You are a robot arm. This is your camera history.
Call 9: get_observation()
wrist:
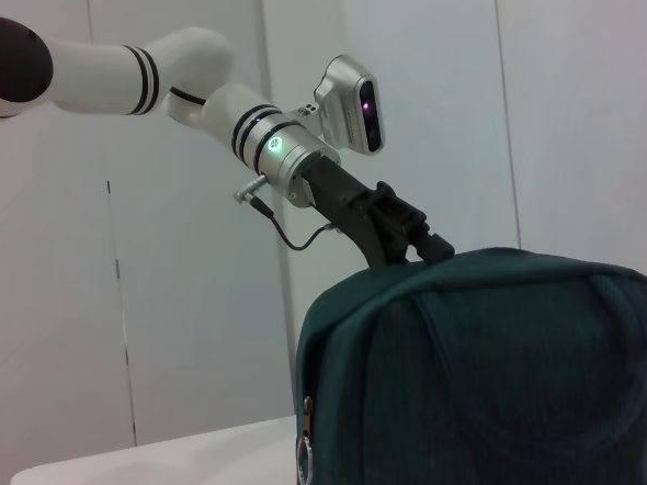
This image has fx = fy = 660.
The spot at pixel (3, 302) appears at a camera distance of 4 ft.
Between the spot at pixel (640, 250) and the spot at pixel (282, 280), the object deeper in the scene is the spot at pixel (282, 280).
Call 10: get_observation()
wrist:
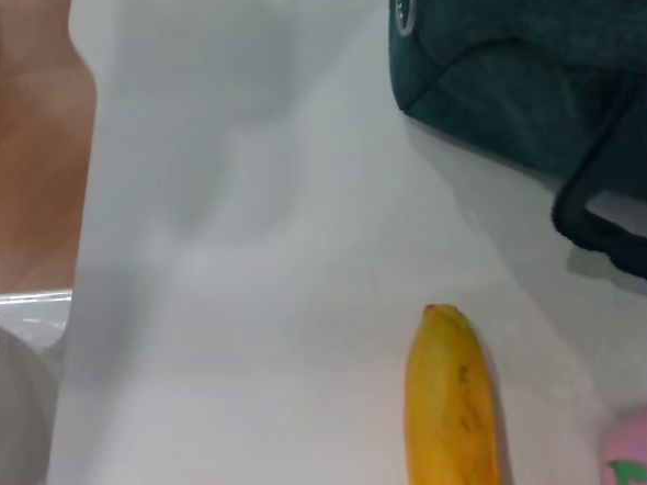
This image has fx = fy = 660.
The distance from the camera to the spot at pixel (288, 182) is 1 ft.
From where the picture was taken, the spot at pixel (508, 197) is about 1 ft away.
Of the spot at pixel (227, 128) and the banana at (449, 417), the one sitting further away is the spot at pixel (227, 128).
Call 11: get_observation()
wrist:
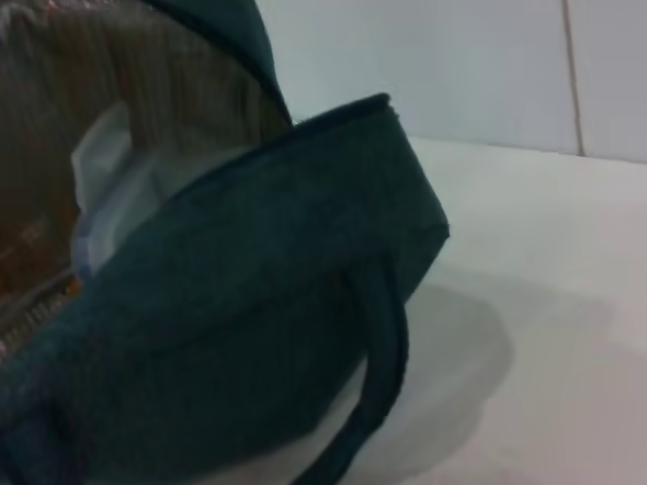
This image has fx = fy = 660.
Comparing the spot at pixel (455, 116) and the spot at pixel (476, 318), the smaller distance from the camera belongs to the spot at pixel (476, 318).
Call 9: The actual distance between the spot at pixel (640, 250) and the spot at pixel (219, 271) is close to 3 ft.
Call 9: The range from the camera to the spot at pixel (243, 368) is 5 ft.
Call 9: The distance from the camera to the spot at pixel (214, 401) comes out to 5 ft.
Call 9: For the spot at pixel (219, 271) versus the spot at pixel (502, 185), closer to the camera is the spot at pixel (502, 185).
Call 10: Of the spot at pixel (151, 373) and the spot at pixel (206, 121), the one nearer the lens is the spot at pixel (151, 373).
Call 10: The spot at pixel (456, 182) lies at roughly 1 ft from the camera.
